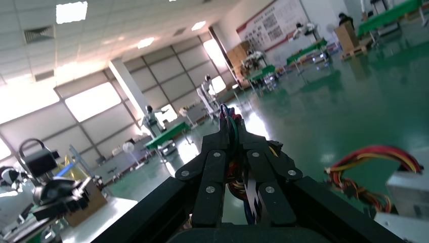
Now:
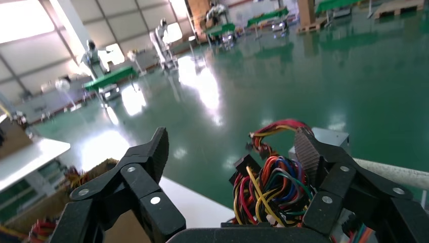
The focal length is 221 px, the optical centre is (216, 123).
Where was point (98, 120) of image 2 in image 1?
[159, 175]
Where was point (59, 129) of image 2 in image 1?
[127, 187]
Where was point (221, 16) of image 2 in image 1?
[259, 61]
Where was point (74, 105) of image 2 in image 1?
[138, 163]
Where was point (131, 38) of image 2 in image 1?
[181, 96]
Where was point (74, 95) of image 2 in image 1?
[137, 155]
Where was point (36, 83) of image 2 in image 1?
[109, 149]
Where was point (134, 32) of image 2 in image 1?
[183, 91]
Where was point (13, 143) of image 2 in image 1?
[94, 204]
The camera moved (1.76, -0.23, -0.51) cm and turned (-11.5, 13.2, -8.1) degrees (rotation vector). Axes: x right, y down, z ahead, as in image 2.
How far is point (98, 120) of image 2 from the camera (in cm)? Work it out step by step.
In image 1: (159, 175)
Lens distortion: small
Without the rotation = (159, 175) rotated by (11.5, -13.2, 8.1) degrees = (98, 120)
Disparity in x = 98 - 98 = 0 px, too small to triangulate
Depth by eye ≈ 481.7 cm
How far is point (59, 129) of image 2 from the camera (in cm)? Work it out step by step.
In image 1: (127, 187)
Lens distortion: small
Without the rotation = (127, 187) rotated by (11.5, -13.2, 8.1) degrees = (59, 128)
Disparity in y = 128 - 129 = -1 px, too small to triangulate
Depth by eye ≈ 514.5 cm
